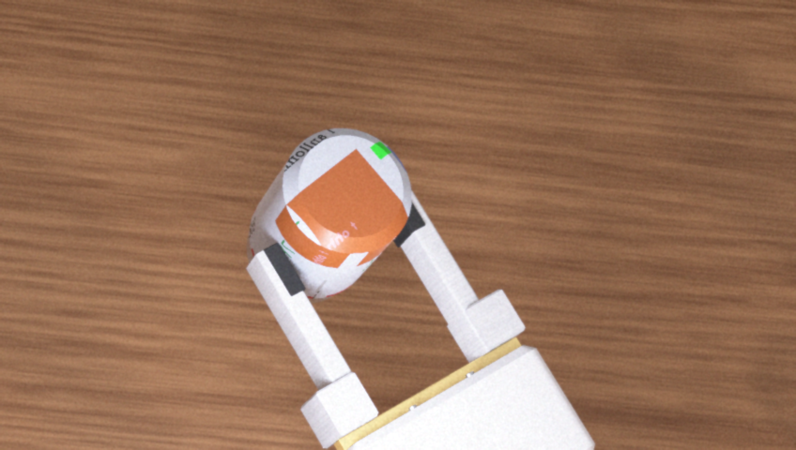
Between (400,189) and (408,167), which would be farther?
(408,167)

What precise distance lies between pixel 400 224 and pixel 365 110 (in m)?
0.319

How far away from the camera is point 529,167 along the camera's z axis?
112.6 cm

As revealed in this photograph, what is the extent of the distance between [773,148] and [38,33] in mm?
486

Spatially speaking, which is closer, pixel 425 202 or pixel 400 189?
pixel 400 189

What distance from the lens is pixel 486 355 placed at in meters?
0.852

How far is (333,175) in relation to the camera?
2.656ft

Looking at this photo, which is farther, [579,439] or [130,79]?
[130,79]

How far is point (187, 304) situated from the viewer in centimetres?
105.6

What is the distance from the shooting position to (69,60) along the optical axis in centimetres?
111.0

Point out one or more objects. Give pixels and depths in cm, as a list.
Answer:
- jar (333,209): 80.4 cm

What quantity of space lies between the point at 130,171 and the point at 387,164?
0.311 m

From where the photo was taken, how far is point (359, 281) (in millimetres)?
1077

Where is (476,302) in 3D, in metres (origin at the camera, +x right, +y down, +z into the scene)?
(0.038, 0.038, 0.848)

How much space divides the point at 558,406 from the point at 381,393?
22.9 cm

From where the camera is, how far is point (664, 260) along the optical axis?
43.80 inches

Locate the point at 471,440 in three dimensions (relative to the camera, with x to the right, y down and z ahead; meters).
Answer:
(0.035, 0.101, 0.820)

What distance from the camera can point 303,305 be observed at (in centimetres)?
82.5
